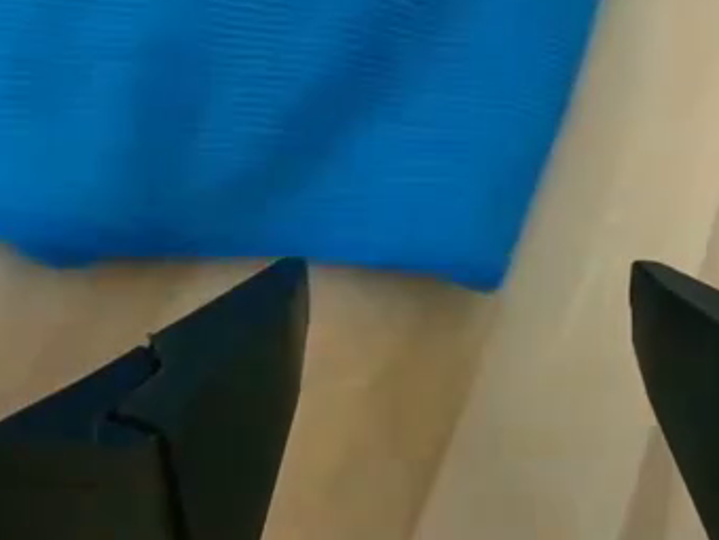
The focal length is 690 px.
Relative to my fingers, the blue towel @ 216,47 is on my left.
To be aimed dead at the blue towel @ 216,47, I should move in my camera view up.
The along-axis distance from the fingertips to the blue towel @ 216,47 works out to 3 cm.
